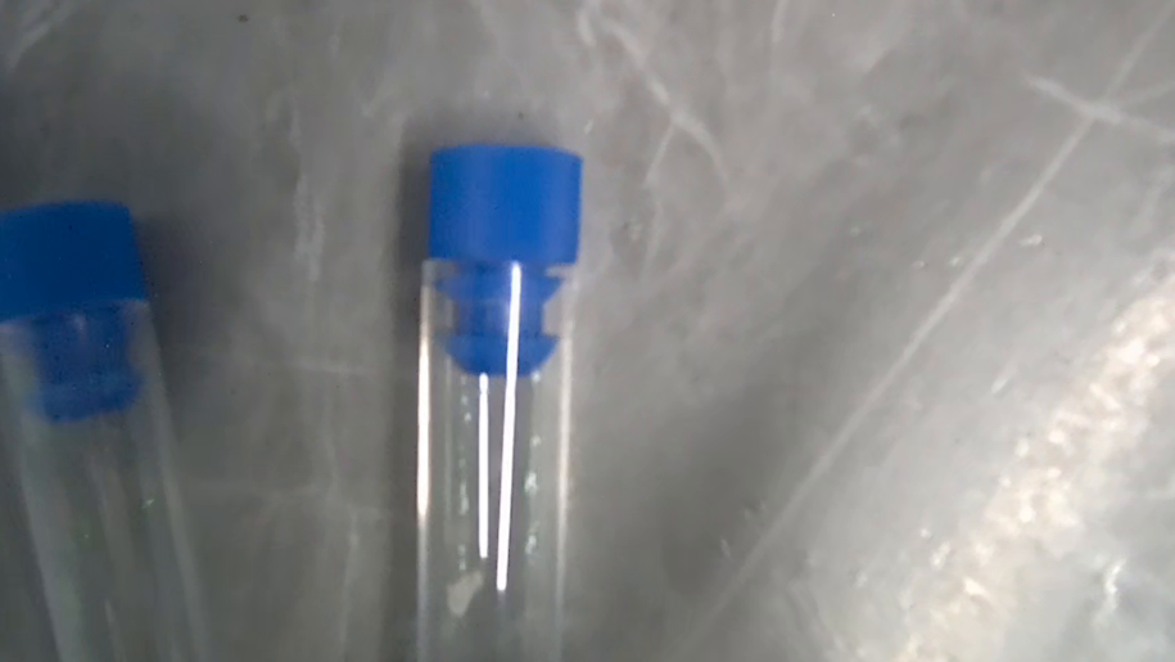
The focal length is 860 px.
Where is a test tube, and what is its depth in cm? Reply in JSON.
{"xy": [498, 190], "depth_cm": 8.4}
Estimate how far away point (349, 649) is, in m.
0.096
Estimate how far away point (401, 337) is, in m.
0.093
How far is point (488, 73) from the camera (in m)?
0.091
